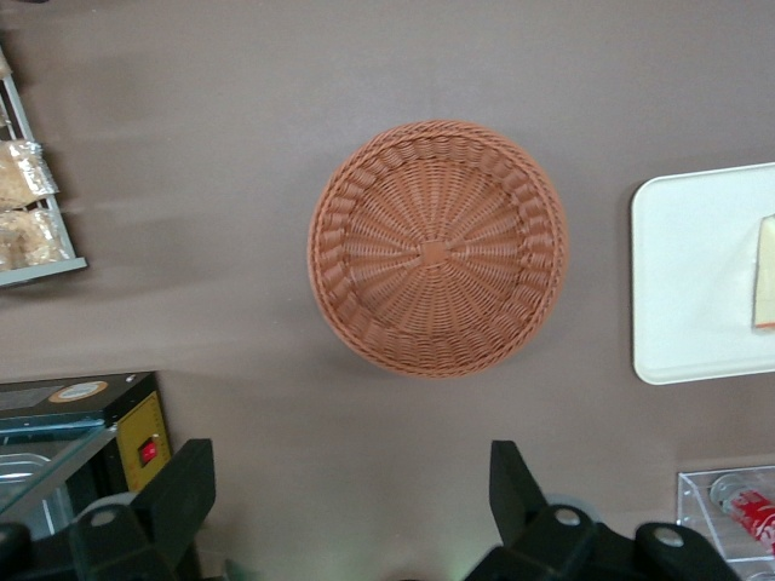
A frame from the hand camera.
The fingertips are 436 millimetres off the work surface.
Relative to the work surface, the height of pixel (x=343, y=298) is 29 millimetres.
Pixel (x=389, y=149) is 51 millimetres above the work surface.
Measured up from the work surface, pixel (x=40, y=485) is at 199 millimetres.
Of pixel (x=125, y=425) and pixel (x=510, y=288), pixel (x=510, y=288) is lower.
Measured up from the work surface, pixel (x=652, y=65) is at 0 millimetres.
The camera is 585 millimetres above the work surface.
